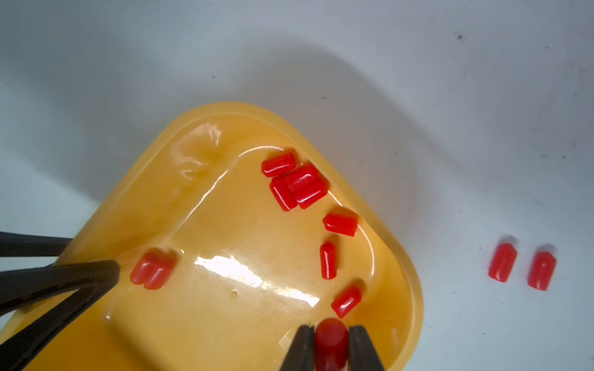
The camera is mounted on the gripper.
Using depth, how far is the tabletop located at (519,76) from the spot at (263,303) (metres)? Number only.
0.228
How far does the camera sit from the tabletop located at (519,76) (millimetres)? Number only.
159
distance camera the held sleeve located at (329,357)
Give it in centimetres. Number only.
8.4
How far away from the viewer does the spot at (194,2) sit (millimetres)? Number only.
187
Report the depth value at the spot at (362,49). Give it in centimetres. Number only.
17.3
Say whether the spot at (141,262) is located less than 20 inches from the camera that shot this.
Yes.
